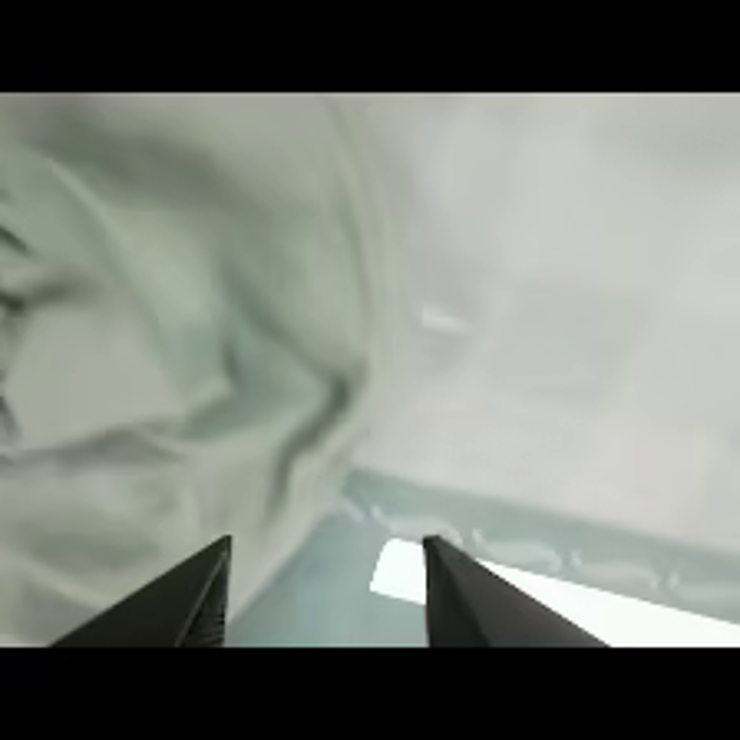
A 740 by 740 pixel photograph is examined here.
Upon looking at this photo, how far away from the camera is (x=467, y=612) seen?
0.158m

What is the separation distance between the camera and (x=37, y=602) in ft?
1.018

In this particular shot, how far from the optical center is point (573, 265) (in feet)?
0.760

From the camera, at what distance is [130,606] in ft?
0.480

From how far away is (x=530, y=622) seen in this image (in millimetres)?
141

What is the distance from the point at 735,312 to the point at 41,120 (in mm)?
217

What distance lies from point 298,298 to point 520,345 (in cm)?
7.3

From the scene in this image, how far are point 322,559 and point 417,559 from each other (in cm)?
3.7

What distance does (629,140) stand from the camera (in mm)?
215

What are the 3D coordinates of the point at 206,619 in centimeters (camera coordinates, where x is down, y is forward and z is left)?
(4.5, 16.4, 2.5)

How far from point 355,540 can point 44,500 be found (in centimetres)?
11.8

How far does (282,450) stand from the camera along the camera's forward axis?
10.57 inches

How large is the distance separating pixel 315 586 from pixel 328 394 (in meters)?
0.085

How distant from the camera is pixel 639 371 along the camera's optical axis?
24.6 cm

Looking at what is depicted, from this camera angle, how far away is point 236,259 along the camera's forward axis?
0.237m

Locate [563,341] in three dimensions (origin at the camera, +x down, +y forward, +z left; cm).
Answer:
(-2.2, 24.3, -7.8)

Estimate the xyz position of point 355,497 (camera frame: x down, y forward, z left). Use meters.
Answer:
(0.031, 0.276, -0.012)

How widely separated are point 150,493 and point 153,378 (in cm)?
4.9
